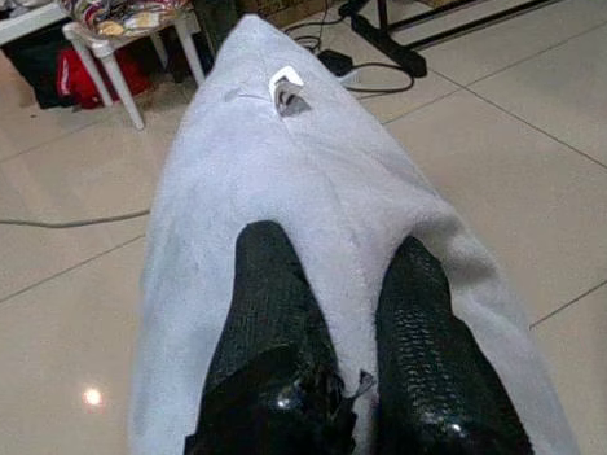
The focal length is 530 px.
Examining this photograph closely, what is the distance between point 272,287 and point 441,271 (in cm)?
2.6

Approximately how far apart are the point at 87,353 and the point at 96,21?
0.745m

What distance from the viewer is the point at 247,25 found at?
0.719 feet

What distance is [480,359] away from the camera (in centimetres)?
6.3

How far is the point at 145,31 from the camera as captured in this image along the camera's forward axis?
3.871 feet

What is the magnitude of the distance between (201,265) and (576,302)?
800mm

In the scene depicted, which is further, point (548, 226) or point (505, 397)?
point (548, 226)

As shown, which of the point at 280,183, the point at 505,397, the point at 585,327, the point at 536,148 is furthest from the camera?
the point at 536,148

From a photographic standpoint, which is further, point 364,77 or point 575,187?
point 364,77

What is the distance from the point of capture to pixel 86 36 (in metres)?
1.237

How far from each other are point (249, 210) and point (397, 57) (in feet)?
4.302

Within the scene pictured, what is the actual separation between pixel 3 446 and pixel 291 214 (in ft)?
3.036

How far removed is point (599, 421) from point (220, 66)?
2.248ft

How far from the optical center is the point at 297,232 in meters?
0.080

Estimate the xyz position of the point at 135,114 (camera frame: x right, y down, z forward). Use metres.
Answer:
(-0.431, -0.288, 1.331)

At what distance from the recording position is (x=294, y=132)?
0.420 ft

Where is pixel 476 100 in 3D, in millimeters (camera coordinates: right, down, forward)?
(379, -278, 1154)

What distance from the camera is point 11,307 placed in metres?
1.005

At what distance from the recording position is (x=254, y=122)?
136 millimetres

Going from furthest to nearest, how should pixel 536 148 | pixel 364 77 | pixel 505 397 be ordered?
1. pixel 364 77
2. pixel 536 148
3. pixel 505 397

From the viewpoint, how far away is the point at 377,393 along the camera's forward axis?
66 mm

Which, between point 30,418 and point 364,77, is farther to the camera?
point 364,77

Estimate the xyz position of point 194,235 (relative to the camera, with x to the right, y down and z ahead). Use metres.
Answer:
(-0.026, 0.002, 0.124)
